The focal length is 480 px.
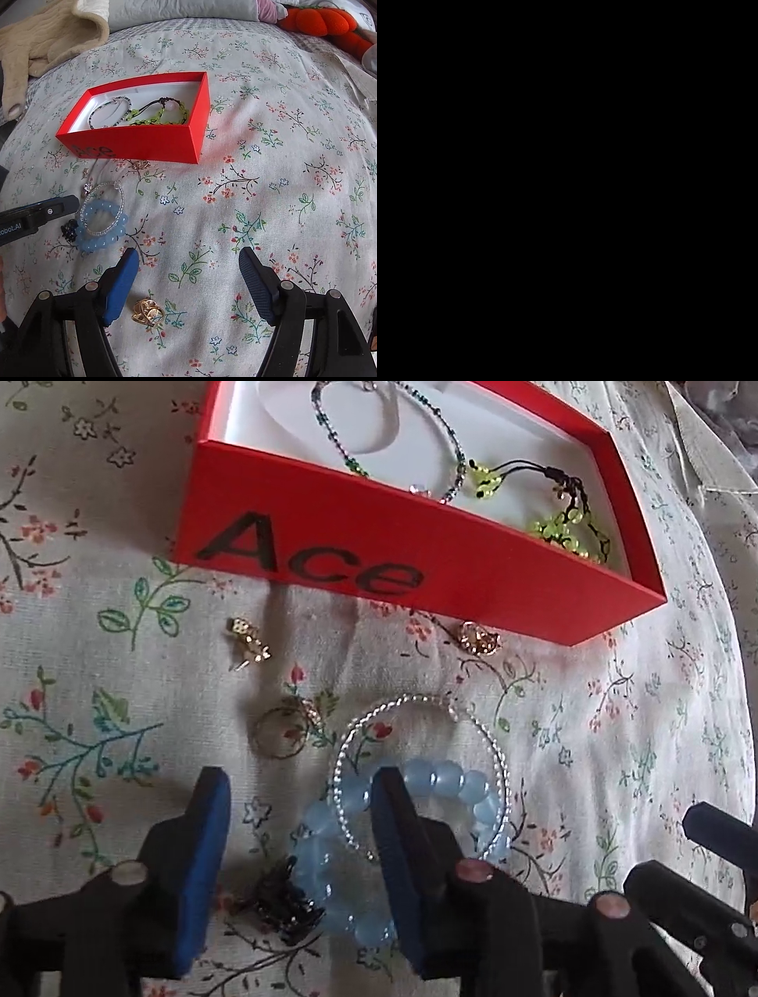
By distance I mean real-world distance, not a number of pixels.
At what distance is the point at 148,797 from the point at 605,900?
0.112 m

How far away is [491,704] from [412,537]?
74 millimetres

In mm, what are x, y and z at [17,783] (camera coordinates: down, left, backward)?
(27, 93, -98)

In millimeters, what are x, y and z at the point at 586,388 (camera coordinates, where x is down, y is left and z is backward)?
(-274, -210, -361)

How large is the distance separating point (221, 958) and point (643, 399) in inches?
23.94

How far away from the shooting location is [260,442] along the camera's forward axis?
114mm

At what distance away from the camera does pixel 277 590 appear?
0.495 feet

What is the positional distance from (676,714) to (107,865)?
299 mm

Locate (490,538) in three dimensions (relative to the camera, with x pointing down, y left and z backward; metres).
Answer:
(-0.041, -0.032, -0.128)

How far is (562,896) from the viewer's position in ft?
0.570

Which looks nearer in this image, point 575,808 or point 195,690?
point 195,690

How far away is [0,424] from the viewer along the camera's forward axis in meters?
0.106

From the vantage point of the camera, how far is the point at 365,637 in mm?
159

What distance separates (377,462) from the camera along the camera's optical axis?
0.455 feet

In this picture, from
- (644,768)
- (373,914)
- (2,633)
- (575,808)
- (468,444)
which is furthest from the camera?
(644,768)

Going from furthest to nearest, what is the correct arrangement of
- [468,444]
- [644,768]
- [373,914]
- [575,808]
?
[644,768]
[575,808]
[468,444]
[373,914]

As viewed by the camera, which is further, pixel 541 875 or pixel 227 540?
pixel 541 875

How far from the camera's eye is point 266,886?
122 mm

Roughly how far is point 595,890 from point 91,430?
27.0cm

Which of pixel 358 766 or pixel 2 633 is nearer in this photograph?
pixel 2 633

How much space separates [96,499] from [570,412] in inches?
7.79

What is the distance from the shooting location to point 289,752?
5.58 inches

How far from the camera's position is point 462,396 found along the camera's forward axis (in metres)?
0.165
